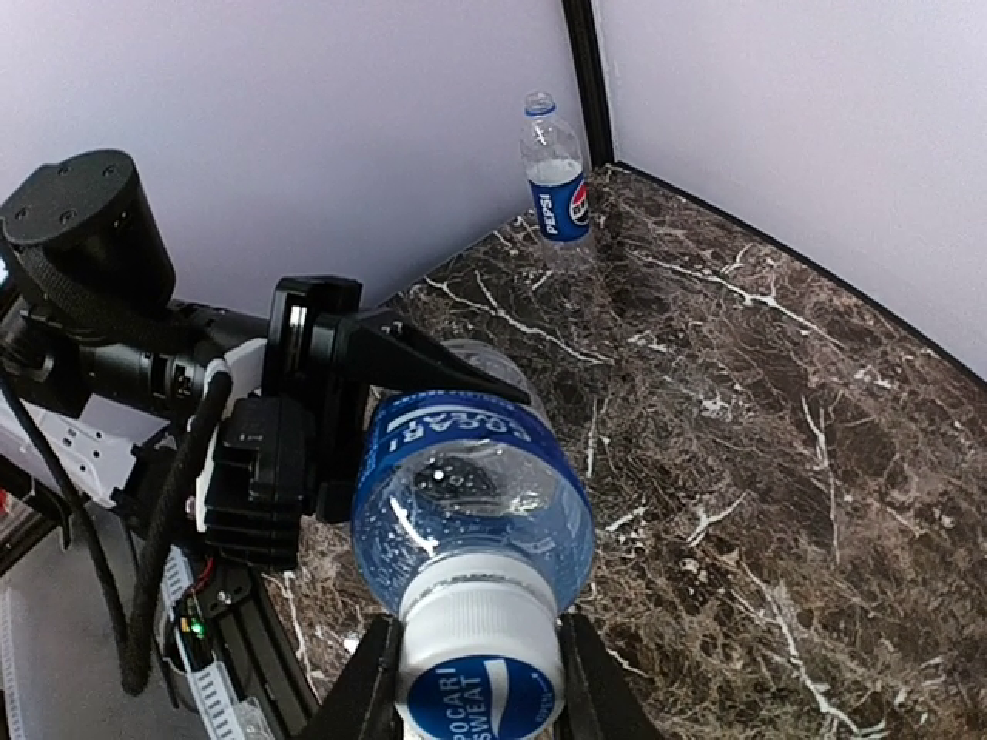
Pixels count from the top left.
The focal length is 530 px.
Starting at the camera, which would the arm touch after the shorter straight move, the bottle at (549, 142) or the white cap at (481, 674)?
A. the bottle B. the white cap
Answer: B
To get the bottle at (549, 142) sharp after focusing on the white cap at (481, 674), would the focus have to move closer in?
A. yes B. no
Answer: B
